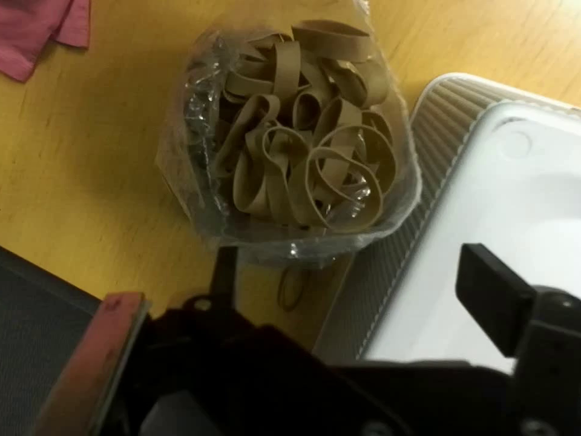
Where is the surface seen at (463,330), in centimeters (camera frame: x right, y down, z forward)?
(9.8, 6.3, 25.4)

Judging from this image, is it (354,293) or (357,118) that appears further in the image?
(354,293)

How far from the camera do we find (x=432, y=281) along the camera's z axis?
244 mm

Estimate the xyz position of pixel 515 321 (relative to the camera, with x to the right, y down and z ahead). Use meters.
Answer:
(0.062, 0.029, 0.124)

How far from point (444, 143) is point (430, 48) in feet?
0.48

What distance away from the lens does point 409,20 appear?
351 millimetres

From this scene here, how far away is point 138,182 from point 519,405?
1.353 ft

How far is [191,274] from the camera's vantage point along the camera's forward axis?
0.46 metres

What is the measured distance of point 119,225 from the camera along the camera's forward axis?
1.496ft

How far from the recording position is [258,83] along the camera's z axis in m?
0.24

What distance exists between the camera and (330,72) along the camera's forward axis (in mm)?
238

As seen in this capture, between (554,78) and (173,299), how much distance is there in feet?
1.30

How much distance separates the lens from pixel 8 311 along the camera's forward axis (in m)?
0.52

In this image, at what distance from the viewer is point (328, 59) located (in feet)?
0.78

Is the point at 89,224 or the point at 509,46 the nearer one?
the point at 509,46

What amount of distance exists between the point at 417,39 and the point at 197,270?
0.967ft

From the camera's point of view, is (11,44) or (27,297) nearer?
(11,44)

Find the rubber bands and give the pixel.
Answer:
(287, 69)
